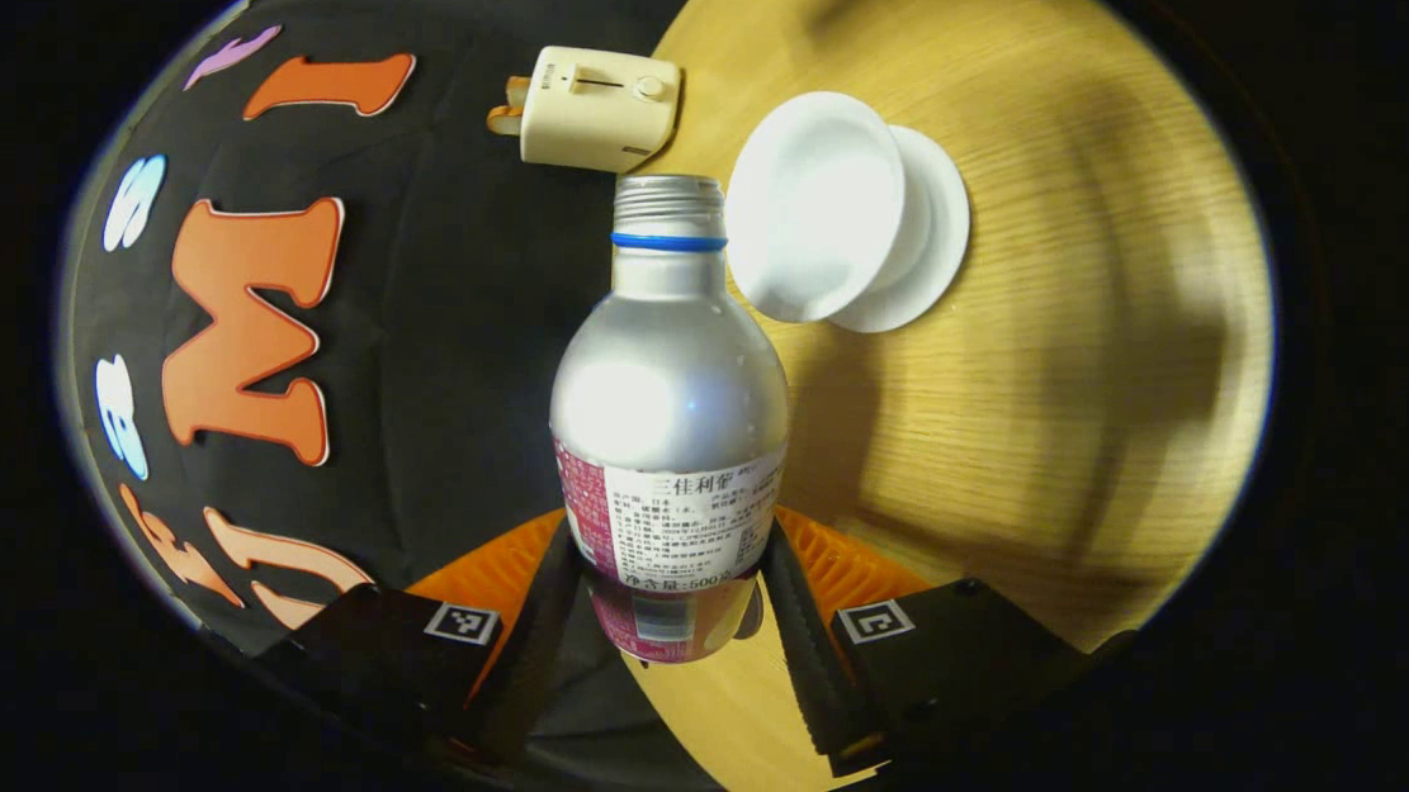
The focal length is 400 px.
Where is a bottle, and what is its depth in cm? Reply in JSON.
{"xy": [668, 420], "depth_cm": 7.7}
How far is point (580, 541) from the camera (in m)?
0.102
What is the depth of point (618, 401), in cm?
7.9
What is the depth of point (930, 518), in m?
0.116
